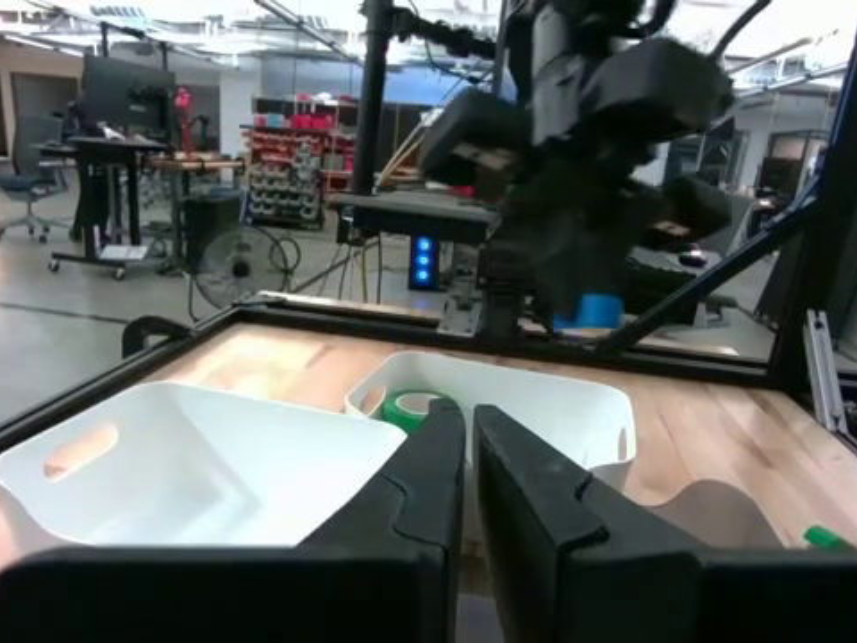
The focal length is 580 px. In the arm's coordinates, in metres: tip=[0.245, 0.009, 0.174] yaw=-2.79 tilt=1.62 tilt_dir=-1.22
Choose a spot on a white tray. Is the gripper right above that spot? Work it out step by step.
White tray: pixel (536, 402)
Where the gripper would land: below the picture
Error right in the picture ≈ 0.102 m
Error up in the picture ≈ 0.347 m
Picture right, in the arm's axes = (cos(yaw), sin(yaw)) = (cos(-2.79), sin(-2.79)) = (-0.939, -0.344)
Picture up, in the arm's axes = (-sin(yaw), cos(yaw)) = (0.344, -0.939)
Move = error right × picture right + error up × picture up = 0.102 × (-0.939, -0.344) + 0.347 × (0.344, -0.939) = (0.024, -0.361) m
New position = tip + move = (0.245, 0.009) + (0.024, -0.361) = (0.269, -0.352) m
Length of the move = √(0.024² + (-0.361)²) = 0.362 m
Lined up (within 0.02 m)? 0.362 ≥ 0.02, so no
